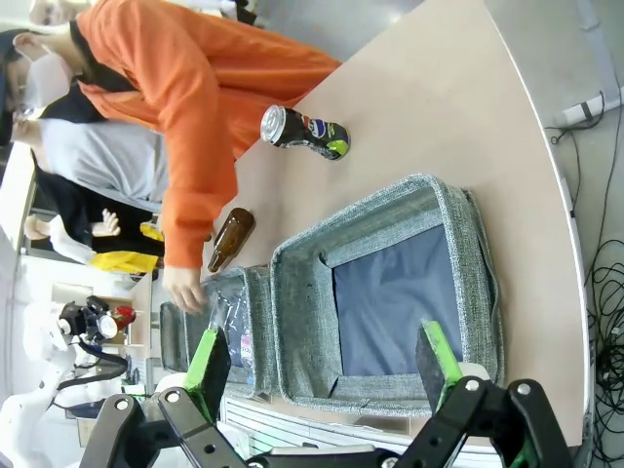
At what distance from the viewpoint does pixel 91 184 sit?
1.060m

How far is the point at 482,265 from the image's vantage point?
298 millimetres

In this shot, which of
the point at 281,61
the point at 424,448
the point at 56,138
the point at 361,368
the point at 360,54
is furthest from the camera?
the point at 56,138

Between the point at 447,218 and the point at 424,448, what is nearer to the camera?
the point at 424,448

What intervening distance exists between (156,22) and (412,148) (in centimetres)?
52.6

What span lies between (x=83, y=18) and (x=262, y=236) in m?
0.633

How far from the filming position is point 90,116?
3.175ft

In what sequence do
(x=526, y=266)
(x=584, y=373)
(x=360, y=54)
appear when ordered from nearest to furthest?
1. (x=584, y=373)
2. (x=526, y=266)
3. (x=360, y=54)

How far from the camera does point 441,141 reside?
1.315 ft

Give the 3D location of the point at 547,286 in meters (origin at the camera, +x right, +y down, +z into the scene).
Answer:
(0.221, 0.042, 0.280)

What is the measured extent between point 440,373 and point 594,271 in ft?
4.098

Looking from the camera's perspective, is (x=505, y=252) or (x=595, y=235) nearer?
(x=505, y=252)

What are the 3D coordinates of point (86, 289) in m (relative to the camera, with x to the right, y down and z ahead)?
(-3.645, 0.763, 4.830)

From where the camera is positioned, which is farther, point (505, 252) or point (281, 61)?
point (281, 61)

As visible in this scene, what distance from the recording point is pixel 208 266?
87.3 centimetres

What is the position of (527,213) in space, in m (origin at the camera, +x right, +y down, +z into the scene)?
(0.213, -0.028, 0.305)

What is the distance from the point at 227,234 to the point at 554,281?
646mm

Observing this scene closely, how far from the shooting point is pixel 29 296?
414.2 centimetres

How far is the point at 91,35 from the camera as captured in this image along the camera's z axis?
54.1 cm

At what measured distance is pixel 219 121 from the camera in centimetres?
60.4

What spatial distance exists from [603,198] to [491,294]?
3.548 ft

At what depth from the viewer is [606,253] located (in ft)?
2.973

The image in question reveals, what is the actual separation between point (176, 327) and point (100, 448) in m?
1.056
